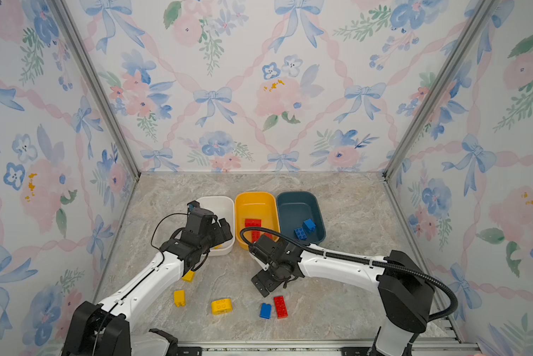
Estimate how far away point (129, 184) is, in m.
1.23
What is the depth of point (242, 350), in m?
0.79
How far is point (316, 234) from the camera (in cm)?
102.3
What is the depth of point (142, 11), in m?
0.78
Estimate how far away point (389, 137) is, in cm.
112.2
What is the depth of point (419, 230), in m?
1.06
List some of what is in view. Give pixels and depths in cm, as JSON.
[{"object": "yellow lego brick", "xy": [179, 296], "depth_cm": 85.6}, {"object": "large yellow lego brick", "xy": [221, 306], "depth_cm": 82.1}, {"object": "blue lego brick", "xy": [309, 225], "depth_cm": 101.9}, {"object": "blue lego brick", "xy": [265, 313], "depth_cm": 83.6}]
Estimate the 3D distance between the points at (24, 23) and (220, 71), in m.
0.53
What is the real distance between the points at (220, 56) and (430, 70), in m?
0.71
